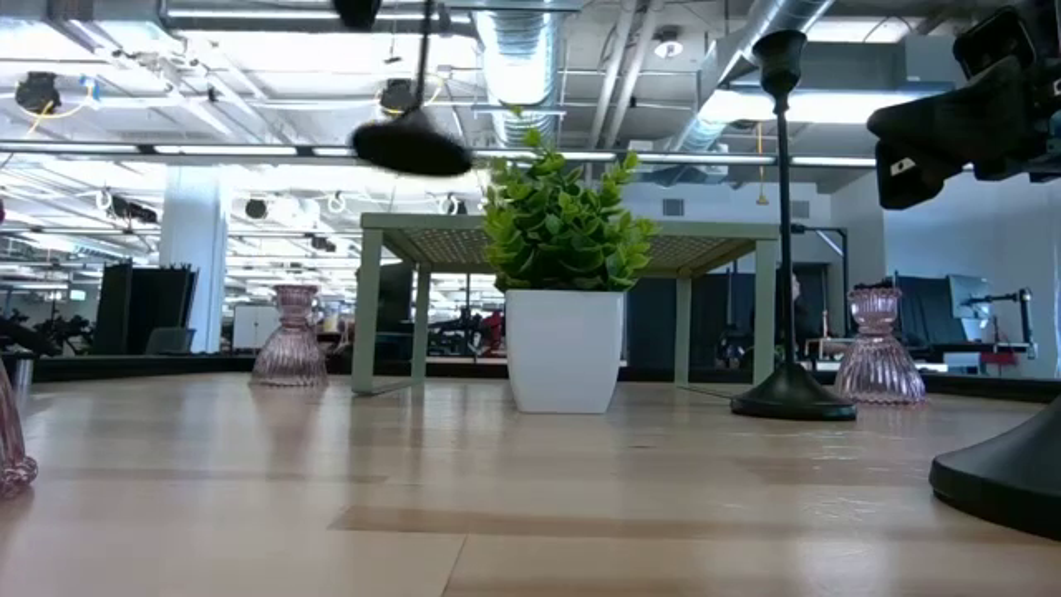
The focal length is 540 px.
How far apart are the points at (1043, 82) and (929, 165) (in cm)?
6.9
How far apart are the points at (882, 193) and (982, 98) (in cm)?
11.1
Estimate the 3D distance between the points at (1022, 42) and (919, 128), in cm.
9.2
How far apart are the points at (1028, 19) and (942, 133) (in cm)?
9.5
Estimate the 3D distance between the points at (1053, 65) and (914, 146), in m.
0.088
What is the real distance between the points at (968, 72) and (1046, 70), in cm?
5.7
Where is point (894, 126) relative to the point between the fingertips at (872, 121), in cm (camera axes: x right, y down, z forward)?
1.0, 0.5, -0.7
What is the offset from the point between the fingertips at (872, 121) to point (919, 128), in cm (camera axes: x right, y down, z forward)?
2.3, 0.7, -1.0
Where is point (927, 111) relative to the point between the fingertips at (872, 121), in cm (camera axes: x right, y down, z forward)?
2.9, -0.3, -1.0
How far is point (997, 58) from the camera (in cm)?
36.8
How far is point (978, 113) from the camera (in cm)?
34.5
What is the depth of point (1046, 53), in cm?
34.3
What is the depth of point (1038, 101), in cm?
32.3
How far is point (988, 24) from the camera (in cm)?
36.5
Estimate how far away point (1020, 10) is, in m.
0.346
